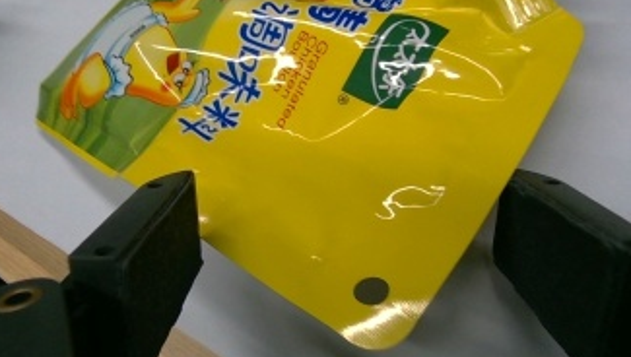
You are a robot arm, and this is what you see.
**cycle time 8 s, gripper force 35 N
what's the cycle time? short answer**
8 s

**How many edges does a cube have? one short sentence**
A cube has 12 edges.

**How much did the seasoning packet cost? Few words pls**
Can't tell from the photo.

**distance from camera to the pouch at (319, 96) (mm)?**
129

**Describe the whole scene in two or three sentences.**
A shiny yellow bag of granulated chicken seasoning, with a cartoon chicken and a green logo, lies at an angle on a pale surface. Two black gripper fingers come in from the left and right edges. A strip of light wood-coloured material shows at the lower left.

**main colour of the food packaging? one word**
Yellow

